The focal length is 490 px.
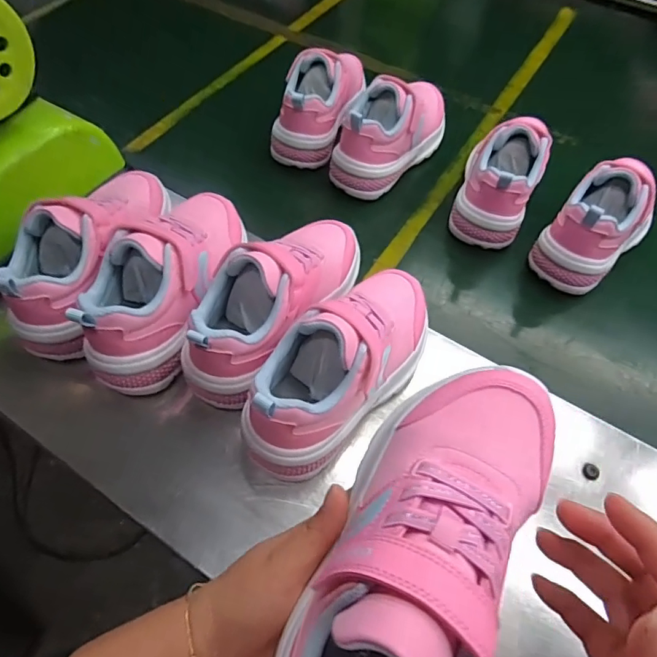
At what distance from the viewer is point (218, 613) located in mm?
244

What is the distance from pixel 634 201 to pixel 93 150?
1.700 ft

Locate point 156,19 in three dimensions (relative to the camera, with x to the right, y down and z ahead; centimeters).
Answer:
(-24.9, -44.8, 70.5)

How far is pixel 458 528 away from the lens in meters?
0.19

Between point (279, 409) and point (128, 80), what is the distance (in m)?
0.61

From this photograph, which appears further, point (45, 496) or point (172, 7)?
point (45, 496)

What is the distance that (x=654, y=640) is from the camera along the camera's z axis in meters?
0.16

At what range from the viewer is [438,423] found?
0.23 metres

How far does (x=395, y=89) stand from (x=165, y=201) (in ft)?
0.88

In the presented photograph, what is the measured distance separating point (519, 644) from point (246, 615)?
7.57 inches

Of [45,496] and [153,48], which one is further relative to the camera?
[45,496]

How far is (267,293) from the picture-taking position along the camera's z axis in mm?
354

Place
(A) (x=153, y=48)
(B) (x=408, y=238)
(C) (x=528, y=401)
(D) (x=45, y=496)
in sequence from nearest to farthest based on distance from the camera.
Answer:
(C) (x=528, y=401), (B) (x=408, y=238), (A) (x=153, y=48), (D) (x=45, y=496)

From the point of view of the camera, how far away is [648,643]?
16.1 centimetres

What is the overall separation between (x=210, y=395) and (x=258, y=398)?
8.6 centimetres

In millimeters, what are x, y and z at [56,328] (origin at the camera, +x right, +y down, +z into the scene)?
(-213, 0, 380)

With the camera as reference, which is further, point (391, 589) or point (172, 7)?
point (172, 7)

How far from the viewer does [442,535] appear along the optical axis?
0.19m

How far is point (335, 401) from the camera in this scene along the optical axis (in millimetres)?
324

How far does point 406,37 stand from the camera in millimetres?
1054

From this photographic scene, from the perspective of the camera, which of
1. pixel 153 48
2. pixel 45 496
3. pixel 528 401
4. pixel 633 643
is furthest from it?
pixel 45 496

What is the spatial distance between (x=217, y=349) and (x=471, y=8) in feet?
3.17

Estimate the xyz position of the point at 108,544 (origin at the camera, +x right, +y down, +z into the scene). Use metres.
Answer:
(-0.440, 0.432, 0.970)
